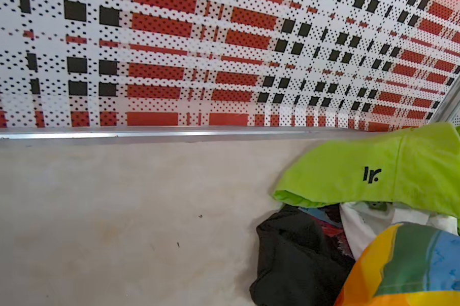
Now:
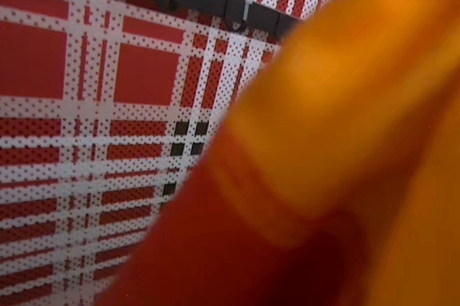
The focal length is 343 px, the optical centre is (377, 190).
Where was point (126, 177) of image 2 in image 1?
out of view
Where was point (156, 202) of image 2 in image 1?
[274, 37]
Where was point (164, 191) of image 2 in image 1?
[283, 27]
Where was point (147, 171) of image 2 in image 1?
out of view
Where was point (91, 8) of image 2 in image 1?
out of view
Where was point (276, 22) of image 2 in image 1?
out of view
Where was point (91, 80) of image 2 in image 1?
out of view
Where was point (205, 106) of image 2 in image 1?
out of view
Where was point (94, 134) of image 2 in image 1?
out of view
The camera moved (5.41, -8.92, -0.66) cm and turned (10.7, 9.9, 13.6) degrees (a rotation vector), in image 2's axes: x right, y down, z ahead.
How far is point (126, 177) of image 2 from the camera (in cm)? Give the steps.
Match in image 1: out of view, so can't triangulate
Estimated depth ~ 47.7 cm
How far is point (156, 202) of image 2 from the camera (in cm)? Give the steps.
Match in image 1: (274, 37)
Lens distortion: small, but non-square pixels can throw off triangulation
Estimated depth ~ 53.4 cm
